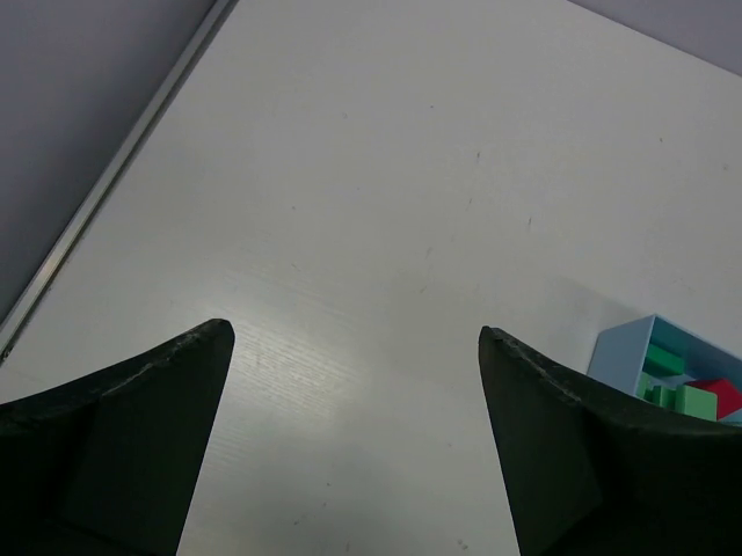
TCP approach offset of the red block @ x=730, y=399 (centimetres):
8.9
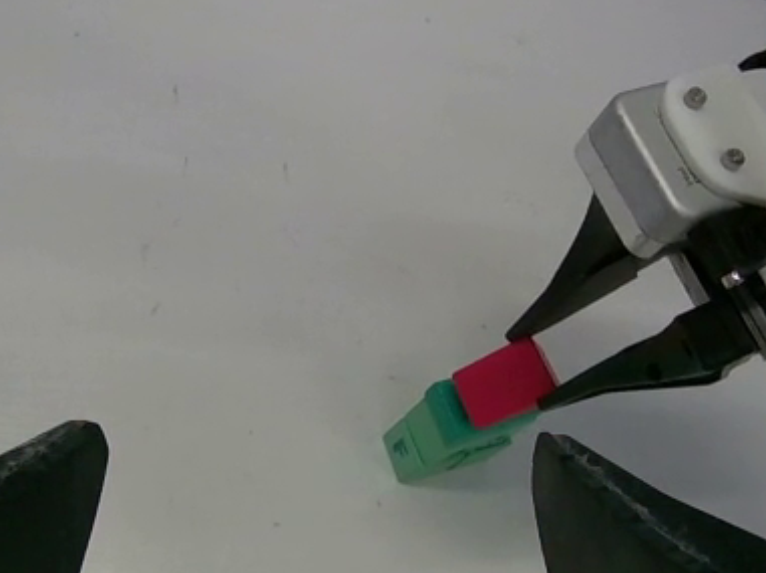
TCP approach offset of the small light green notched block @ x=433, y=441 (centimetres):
13.9
